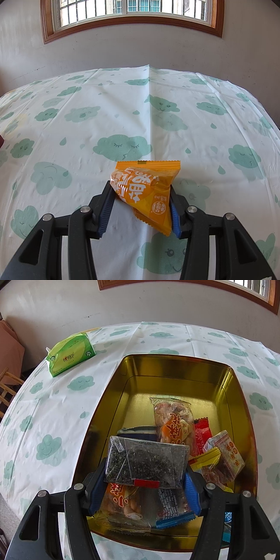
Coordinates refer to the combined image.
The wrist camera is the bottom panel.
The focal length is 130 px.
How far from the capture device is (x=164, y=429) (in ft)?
0.436

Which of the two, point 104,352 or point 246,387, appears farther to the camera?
point 104,352

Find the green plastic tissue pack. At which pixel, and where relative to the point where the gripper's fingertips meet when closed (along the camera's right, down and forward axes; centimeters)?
[71,354], offset (-17.8, -20.8, 14.7)

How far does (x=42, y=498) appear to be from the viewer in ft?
0.180

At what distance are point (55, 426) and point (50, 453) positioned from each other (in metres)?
0.051

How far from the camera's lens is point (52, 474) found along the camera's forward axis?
0.523ft

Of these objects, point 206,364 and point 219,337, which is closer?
point 206,364

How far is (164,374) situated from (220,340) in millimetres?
298

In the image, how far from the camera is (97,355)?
307mm

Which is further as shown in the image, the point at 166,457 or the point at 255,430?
the point at 255,430

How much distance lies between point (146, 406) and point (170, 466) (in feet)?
0.398

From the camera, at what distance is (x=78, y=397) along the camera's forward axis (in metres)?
0.235

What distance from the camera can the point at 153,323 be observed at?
408 millimetres

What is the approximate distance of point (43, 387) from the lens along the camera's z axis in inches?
11.27

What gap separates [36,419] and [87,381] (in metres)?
0.144

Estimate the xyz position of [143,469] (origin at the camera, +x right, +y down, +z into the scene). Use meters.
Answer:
(0.002, 0.036, 0.090)

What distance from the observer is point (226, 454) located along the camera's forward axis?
110 millimetres

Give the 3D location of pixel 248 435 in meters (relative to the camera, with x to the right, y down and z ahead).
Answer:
(0.120, 0.016, 0.111)
